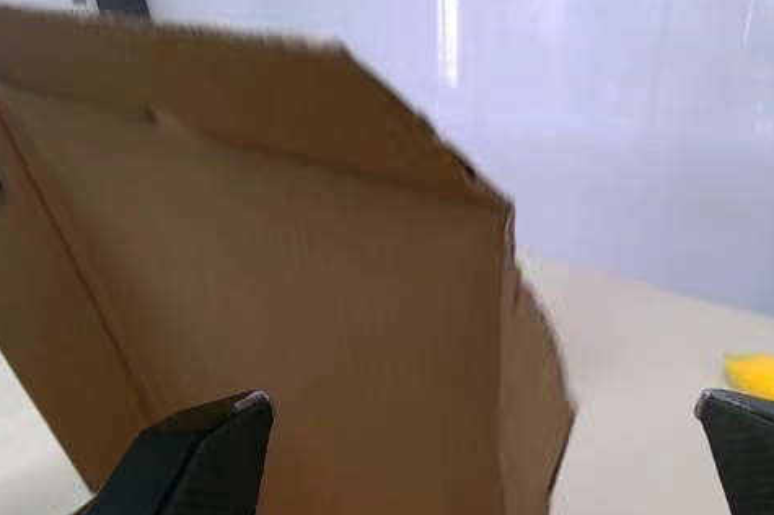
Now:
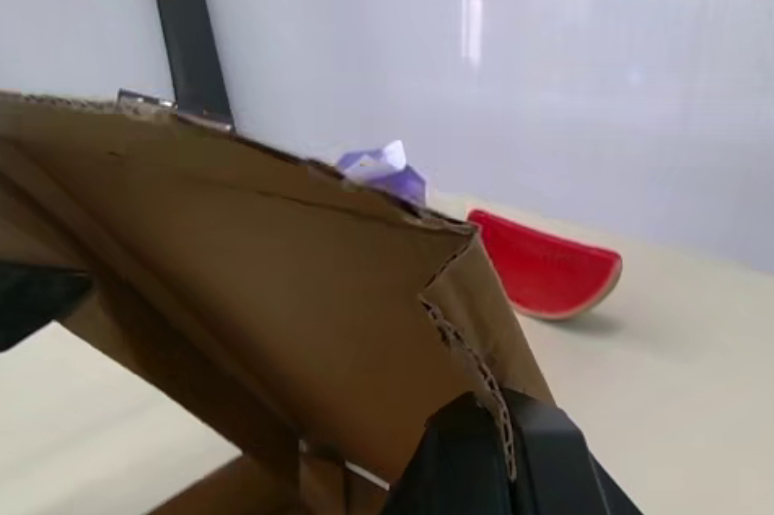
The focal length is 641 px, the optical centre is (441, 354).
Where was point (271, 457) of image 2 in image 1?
out of view
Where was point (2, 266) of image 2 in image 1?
moved
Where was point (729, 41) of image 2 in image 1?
[644, 61]
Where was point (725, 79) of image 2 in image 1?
[643, 98]
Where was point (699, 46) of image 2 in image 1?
[616, 66]
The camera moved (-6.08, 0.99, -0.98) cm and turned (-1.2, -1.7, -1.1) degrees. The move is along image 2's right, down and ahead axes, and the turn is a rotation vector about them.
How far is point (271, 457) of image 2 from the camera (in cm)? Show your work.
Match in image 1: out of view, so can't triangulate
Depth by eye ≈ 27.1 cm
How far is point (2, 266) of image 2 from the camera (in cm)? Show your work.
Match in image 1: it moved, so can't triangulate
Depth by eye ≈ 18.1 cm
